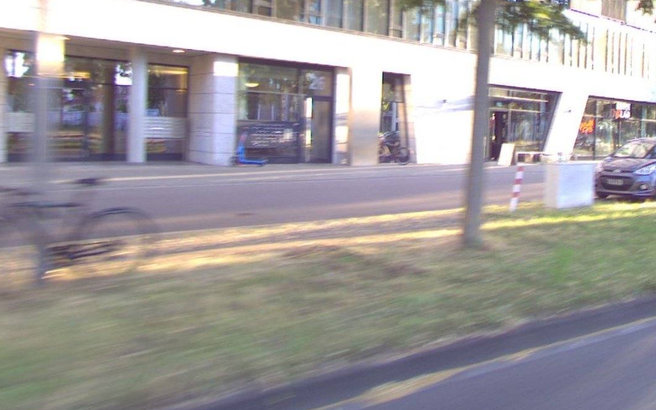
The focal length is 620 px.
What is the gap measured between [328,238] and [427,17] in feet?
12.6

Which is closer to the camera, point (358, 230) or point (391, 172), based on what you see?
point (358, 230)

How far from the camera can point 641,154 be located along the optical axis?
15673 millimetres

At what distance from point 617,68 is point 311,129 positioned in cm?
1939

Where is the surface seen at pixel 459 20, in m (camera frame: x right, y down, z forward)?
(1.90, -2.57, 8.67)

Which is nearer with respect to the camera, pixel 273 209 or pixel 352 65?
pixel 273 209

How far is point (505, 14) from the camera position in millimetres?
8519

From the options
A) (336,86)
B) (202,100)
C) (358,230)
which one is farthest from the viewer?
(336,86)

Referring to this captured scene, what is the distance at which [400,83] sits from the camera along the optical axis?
24.4 metres

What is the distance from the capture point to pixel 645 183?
13504 millimetres

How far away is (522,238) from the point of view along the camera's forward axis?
800 centimetres

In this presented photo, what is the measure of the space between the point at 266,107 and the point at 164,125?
6914 mm

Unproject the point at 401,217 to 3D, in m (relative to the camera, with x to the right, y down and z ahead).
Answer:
(1.28, 0.20, 10.68)

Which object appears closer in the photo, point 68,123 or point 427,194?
point 427,194

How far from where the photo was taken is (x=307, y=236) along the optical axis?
7913 millimetres

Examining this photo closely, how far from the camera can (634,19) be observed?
32553mm

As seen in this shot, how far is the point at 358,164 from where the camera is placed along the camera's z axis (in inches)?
855

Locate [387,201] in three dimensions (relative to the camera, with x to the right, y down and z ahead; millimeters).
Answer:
(1266, -65, 12923)

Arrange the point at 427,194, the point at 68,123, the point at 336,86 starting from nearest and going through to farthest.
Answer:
the point at 427,194 → the point at 336,86 → the point at 68,123

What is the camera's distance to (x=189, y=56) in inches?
824

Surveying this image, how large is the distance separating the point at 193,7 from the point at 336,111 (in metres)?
6.14

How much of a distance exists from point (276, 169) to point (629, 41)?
972 inches

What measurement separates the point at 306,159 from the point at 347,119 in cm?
199
